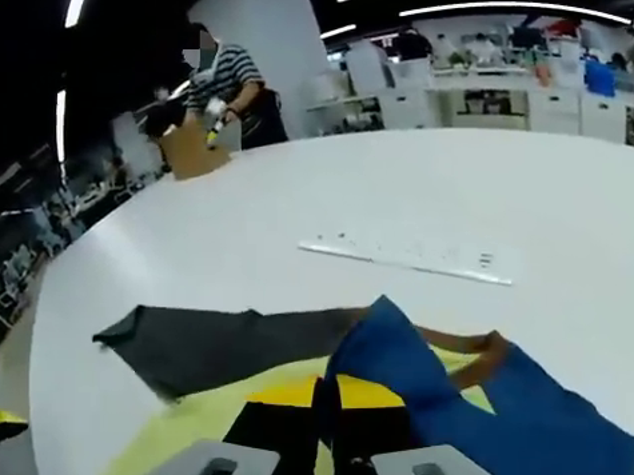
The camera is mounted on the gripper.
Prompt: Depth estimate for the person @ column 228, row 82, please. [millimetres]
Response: 1328 mm

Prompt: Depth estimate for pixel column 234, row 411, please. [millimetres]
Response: 213 mm

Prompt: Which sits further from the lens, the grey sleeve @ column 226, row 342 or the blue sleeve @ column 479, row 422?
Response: the grey sleeve

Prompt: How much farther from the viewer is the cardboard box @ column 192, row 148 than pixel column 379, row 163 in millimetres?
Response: 463 mm

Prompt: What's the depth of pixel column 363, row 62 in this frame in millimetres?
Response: 1951 mm

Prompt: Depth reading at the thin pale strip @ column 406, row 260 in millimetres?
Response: 325 mm

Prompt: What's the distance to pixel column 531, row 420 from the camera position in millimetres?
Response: 125 mm

